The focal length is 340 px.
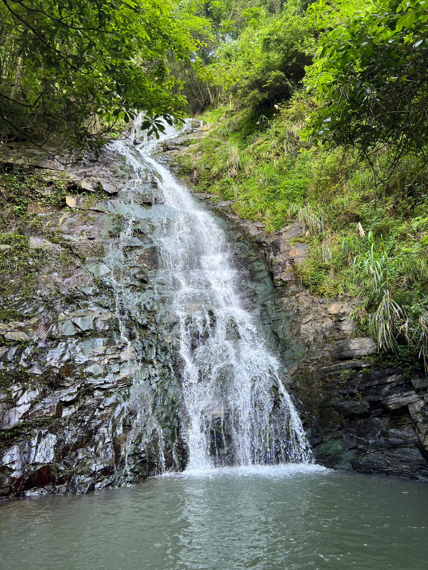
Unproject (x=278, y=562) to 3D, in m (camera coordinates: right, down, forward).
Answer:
(0.58, 2.52, 3.06)

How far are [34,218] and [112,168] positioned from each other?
173 inches

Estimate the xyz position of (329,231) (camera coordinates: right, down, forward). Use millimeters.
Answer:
(3123, -1451, 9156)

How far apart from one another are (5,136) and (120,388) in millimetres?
8259

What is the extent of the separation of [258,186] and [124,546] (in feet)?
37.8

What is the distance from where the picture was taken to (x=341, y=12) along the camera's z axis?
211 inches

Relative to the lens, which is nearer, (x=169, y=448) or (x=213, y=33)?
(x=169, y=448)

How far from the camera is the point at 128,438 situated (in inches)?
235

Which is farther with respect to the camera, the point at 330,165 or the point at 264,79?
the point at 264,79

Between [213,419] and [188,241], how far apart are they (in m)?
6.15

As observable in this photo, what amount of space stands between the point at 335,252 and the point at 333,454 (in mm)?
4635

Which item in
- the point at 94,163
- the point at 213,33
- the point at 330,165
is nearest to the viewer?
the point at 330,165

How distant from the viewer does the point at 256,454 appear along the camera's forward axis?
643cm

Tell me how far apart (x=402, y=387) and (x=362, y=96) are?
476 cm

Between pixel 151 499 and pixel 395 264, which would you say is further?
pixel 395 264

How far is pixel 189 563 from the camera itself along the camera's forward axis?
3.11 meters

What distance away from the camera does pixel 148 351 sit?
24.4ft

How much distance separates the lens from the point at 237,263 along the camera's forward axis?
10531 mm

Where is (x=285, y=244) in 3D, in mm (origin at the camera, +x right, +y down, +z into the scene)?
(2076, -1167, 9742)

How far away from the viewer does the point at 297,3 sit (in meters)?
16.2

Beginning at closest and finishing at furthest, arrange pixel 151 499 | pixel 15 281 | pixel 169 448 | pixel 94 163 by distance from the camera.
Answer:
pixel 151 499 < pixel 169 448 < pixel 15 281 < pixel 94 163

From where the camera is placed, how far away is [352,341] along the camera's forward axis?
6.79 meters

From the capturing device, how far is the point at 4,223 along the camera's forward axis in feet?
29.9
